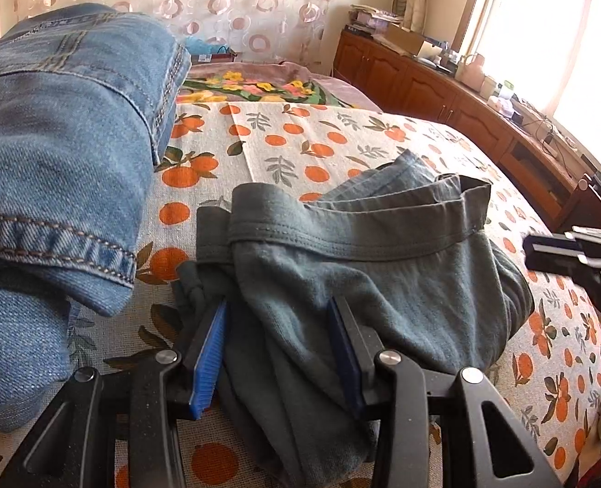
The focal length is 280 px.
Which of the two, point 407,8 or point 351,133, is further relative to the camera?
point 407,8

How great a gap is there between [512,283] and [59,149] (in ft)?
0.768

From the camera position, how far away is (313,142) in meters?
0.253

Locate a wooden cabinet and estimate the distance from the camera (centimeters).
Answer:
[469, 106], 114.9 centimeters

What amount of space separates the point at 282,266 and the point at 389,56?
1899mm

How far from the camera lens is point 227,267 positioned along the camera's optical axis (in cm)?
12.3

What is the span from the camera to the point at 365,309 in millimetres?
122

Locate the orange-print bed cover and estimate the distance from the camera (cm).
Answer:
(285, 147), 23.7 cm

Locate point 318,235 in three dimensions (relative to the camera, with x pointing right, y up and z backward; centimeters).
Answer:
(0.9, 0.4, -13.8)

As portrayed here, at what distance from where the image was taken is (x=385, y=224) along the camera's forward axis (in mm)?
152

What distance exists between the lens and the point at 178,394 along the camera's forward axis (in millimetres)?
65

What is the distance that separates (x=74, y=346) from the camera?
0.316 ft

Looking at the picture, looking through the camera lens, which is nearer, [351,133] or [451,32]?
[351,133]

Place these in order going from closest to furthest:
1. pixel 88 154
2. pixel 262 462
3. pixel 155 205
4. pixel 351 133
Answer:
pixel 88 154 → pixel 262 462 → pixel 155 205 → pixel 351 133

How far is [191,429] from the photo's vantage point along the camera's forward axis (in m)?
0.093

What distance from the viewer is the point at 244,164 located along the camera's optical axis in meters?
0.208

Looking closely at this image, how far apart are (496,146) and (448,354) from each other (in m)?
1.411

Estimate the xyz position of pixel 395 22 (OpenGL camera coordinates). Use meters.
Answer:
(0.725, 1.571, -1.504)

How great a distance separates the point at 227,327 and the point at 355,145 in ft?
0.740
